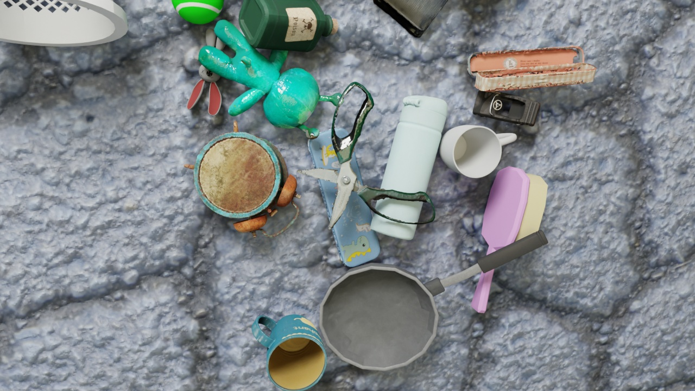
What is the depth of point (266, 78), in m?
0.629
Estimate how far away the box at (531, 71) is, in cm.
74.1
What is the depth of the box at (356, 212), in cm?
73.6
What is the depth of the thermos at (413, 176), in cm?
72.1
